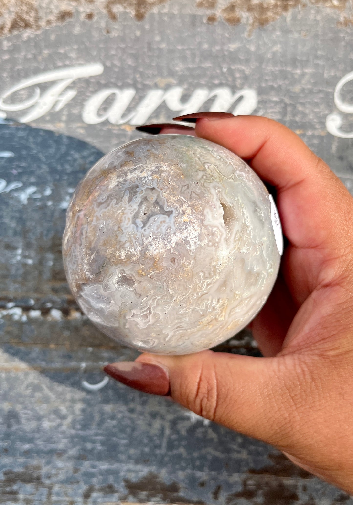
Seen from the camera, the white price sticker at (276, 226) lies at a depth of 7.4in.
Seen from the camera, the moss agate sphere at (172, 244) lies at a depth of 6.2in.
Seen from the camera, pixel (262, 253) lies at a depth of 6.8in.
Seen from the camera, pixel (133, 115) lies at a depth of 10.0in.
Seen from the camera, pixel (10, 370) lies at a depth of 9.8in.
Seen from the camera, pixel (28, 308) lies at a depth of 9.9in.
